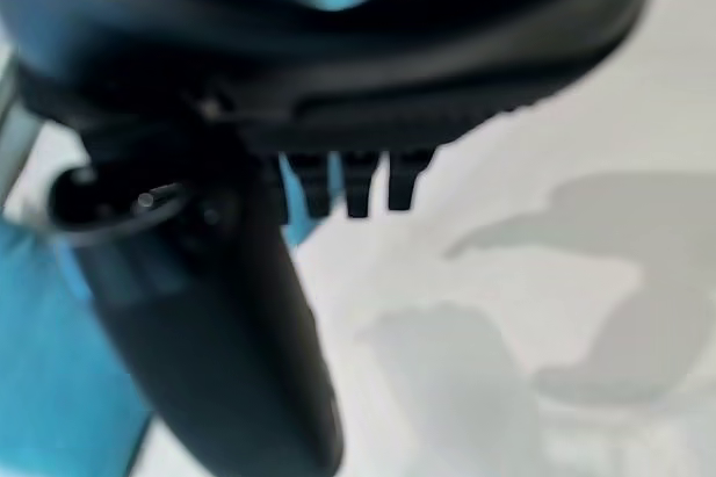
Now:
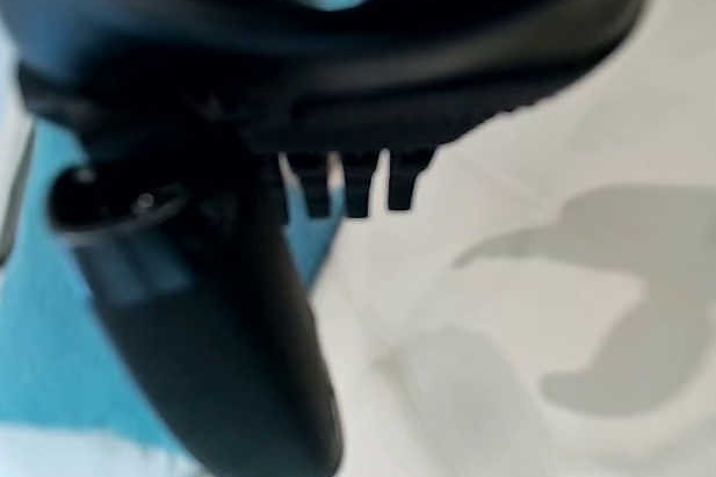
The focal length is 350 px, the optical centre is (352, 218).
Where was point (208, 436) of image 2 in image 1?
on the gripper
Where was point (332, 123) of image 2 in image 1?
on the gripper
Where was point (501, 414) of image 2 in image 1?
out of view
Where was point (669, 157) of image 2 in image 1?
[409, 354]
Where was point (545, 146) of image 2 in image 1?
[352, 297]
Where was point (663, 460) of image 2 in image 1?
out of view
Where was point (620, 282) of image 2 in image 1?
[361, 443]
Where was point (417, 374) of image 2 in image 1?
hidden
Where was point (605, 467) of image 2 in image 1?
out of view
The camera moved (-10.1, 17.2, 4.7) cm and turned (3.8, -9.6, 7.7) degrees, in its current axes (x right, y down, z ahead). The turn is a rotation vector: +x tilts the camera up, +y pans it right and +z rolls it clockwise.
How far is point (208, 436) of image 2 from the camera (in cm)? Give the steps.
In image 1: it moves with the camera, so can't triangulate
Depth by eye: about 8.1 cm
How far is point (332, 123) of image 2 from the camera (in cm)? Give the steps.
In image 1: it moves with the camera, so can't triangulate
Depth by eye: about 6.8 cm
